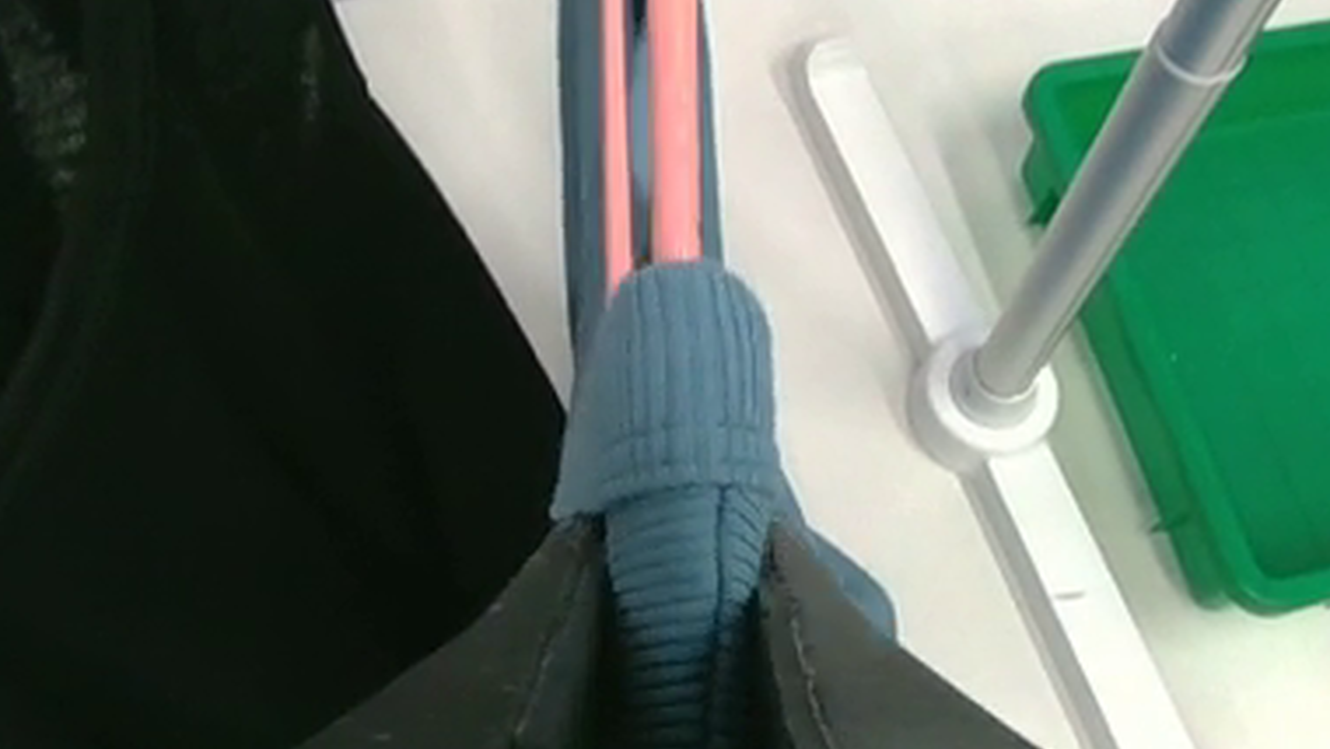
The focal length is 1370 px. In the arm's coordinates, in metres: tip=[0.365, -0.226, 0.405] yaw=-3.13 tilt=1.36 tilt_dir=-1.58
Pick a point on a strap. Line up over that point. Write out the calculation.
Strap: at (666, 404)
Spot straight below the gripper: (673, 545)
Gap right in the image ≈ -0.002 m
Gap up in the image ≈ 0.006 m
Image right, in the arm's axes = (cos(yaw), sin(yaw)) = (cos(-3.13), sin(-3.13)) = (-1.000, -0.012)
Image up, in the arm's axes = (-sin(yaw), cos(yaw)) = (0.012, -1.000)
Move = gap right × image right + gap up × image up = -0.002 × (-1.000, -0.012) + 0.006 × (0.012, -1.000) = (0.002, -0.006) m
Goal = tip + move = (0.365, -0.226) + (0.002, -0.006) = (0.367, -0.232) m
Distance to move = √(0.002² + (-0.006)²) = 0.006 m
Lined up to begin with (within 0.02 m)? 0.006 < 0.02, so yes
